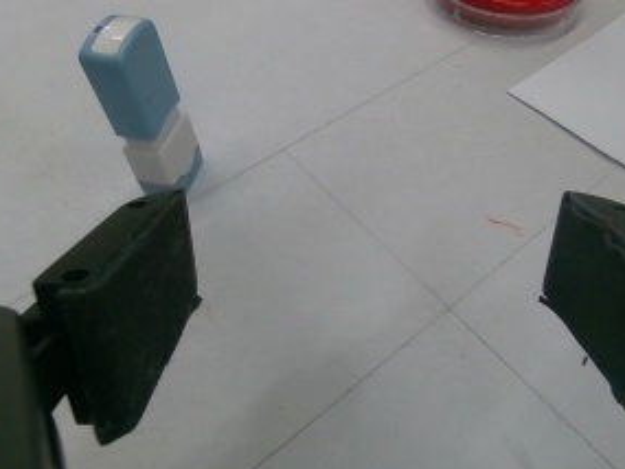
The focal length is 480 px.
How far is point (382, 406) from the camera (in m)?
0.138
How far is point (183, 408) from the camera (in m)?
0.137
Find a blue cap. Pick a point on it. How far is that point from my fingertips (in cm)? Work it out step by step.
Where the fingertips would meet: at (361, 242), depth ≈ 10.8 cm
Blue cap: at (121, 55), depth ≈ 13.0 cm
Ahead = object depth - fingertip depth = 13.0 - 10.8 = 2.2 cm
Right of the fingertips ≈ -6.5 cm
Down from the fingertips ≈ -5.3 cm
Straight-line distance = sqrt(ahead^2 + right^2 + down^2) = sqrt(2.2^2 + (-6.5)^2 + (-5.3)^2) = 8.7 cm
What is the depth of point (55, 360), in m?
0.070
